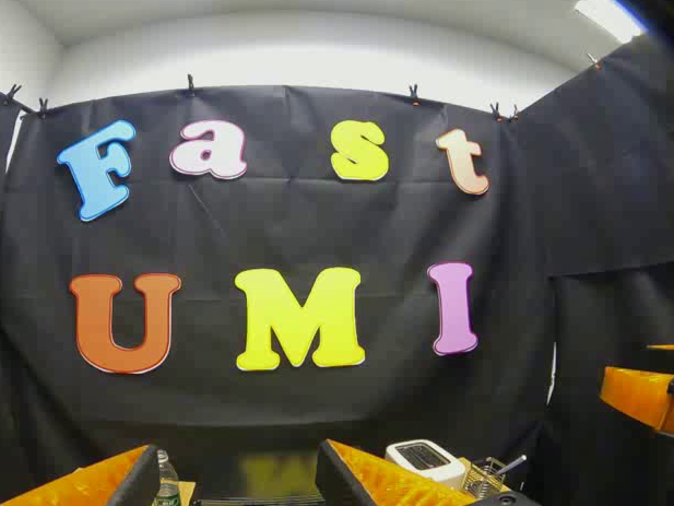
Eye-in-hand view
Tell me the distance between the camera and the spot at (225, 297). (Unit: cm) No need to be exact. 78
Depth to the spot at (68, 141), please. (Unit: cm) No need to be exact. 75
Camera distance of the spot at (58, 490)? (Unit: cm) No need to be exact. 6
What depth does the camera see the spot at (429, 177) at? (Unit: cm) No need to be exact. 101
What's the distance to the spot at (444, 248) from the camera position? (Unit: cm) No need to be exact. 96
Looking at this photo, what's the depth of the spot at (454, 238)? (Unit: cm) No need to be exact. 98
How far into the scene is the spot at (355, 397), counting from the camera? (Unit: cm) No need to be exact. 80
